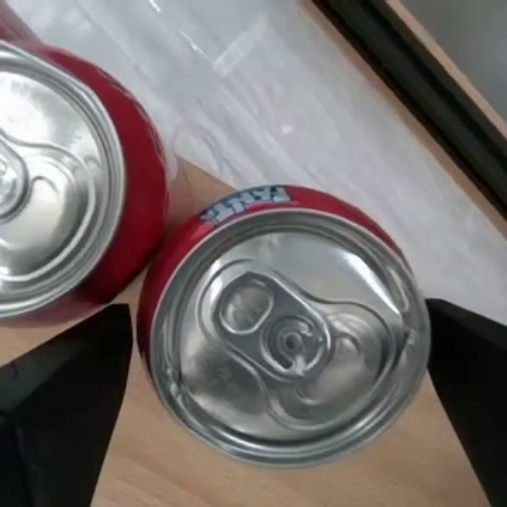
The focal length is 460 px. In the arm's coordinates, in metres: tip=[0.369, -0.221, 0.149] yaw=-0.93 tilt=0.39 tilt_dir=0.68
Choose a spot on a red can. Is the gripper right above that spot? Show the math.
Red can: at (9, 178)
Where the gripper would land: (273, 332)
Error right in the image ≈ -0.054 m
Error up in the image ≈ 0.033 m
Image right, in the arm's axes = (cos(yaw), sin(yaw)) = (cos(-0.93), sin(-0.93)) = (0.598, -0.802)
Image up, in the arm's axes = (-sin(yaw), cos(yaw)) = (0.802, 0.598)
Move = error right * image right + error up * image up = -0.054 * (0.598, -0.802) + 0.033 * (0.802, 0.598) = (-0.006, 0.063) m
Target = tip + move = (0.369, -0.221) + (-0.006, 0.063) = (0.363, -0.158) m
Length of the move = sqrt((-0.006)^2 + 0.063^2) = 0.063 m
Lined up (within 0.02 m)? 0.063 >= 0.02, so no
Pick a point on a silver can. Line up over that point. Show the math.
Silver can: at (283, 318)
Where the gripper would land: (273, 332)
Error right in the image ≈ 0.000 m
Error up in the image ≈ 0.005 m
Image right, in the arm's axes = (cos(yaw), sin(yaw)) = (cos(-0.93), sin(-0.93)) = (0.598, -0.802)
Image up, in the arm's axes = (-sin(yaw), cos(yaw)) = (0.802, 0.598)
Move = error right * image right + error up * image up = 0.000 * (0.598, -0.802) + 0.005 * (0.802, 0.598) = (0.004, 0.003) m
Target = tip + move = (0.369, -0.221) + (0.004, 0.003) = (0.373, -0.218) m
Length of the move = sqrt(0.004^2 + 0.003^2) = 0.005 m
Lined up before moving (within 0.02 m)? 0.005 < 0.02, so yes
